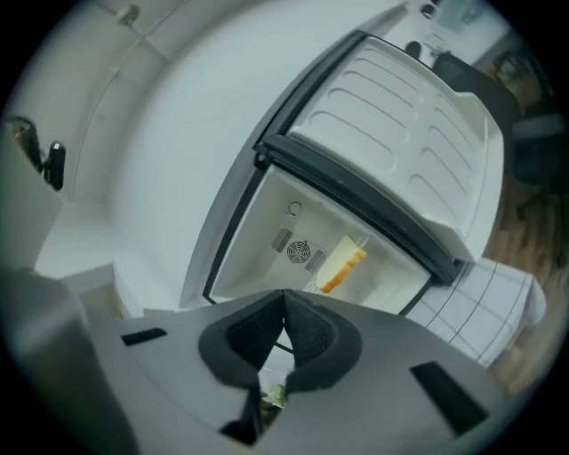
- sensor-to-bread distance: 11 inches
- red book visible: False
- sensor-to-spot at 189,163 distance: 21 inches
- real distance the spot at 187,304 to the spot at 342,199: 41 inches
